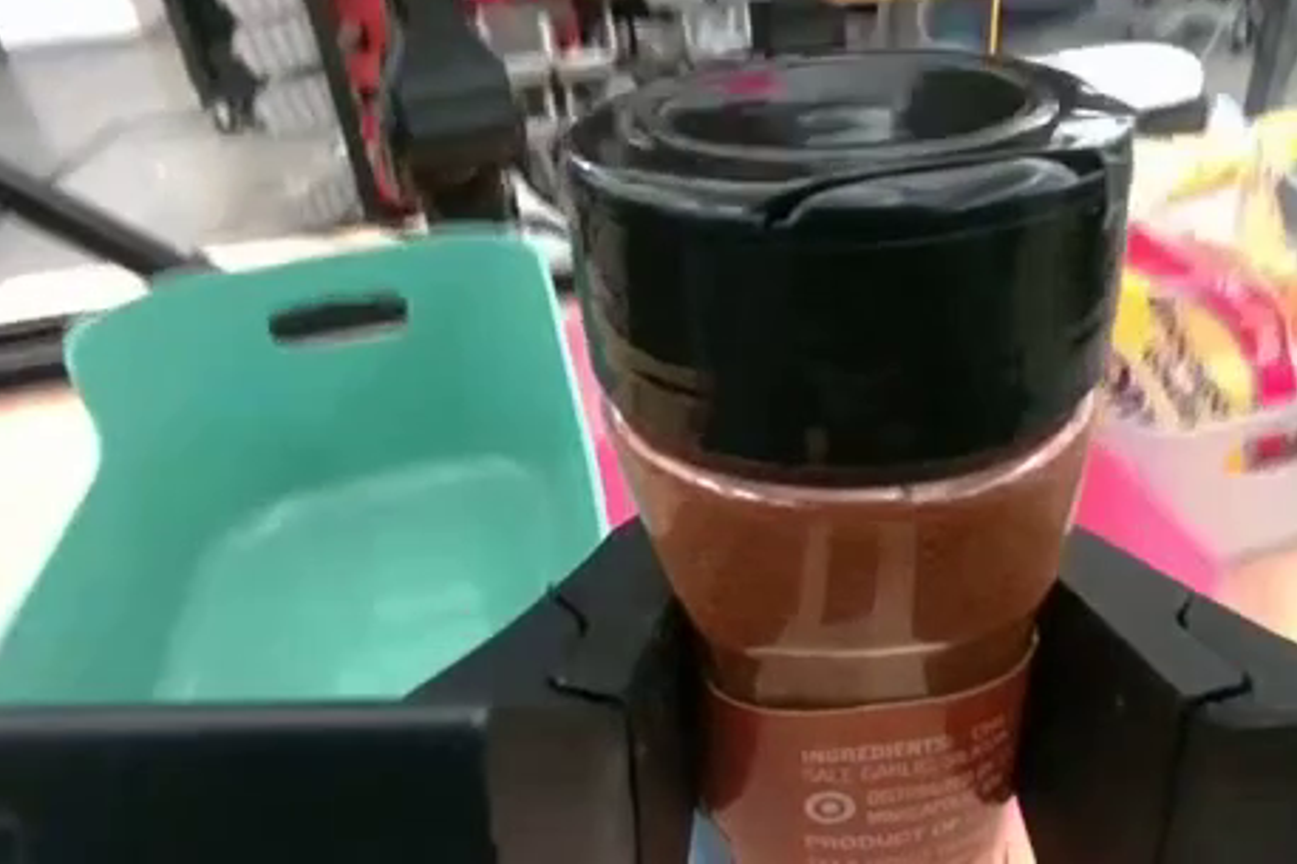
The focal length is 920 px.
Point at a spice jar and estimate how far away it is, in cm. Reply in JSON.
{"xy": [850, 208], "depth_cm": 5.6}
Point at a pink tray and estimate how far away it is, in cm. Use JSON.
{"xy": [1122, 511], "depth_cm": 31.7}
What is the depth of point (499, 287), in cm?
41.1
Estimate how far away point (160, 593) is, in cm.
36.4
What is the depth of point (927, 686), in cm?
7.1
